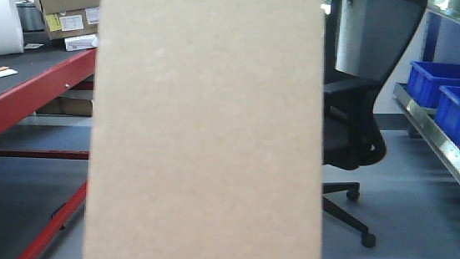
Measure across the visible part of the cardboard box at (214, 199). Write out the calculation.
Physical span ≈ 4.6 cm
Edge pixels: (86, 198), (320, 201)
Apparent span = √((320 - 86)² + (201 - 198)²) = 234 px
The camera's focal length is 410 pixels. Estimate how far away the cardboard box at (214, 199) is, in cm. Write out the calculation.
Depth = focal length · physical span / apparent span = 410 · 4.6 / 234 = 8.1 cm
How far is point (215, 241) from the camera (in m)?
0.082
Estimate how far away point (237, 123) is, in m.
0.084
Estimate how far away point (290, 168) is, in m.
0.082
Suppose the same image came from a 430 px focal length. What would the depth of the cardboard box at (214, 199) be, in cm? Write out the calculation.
Depth = focal length · physical span / apparent span = 430 · 4.6 / 234 = 8.5 cm
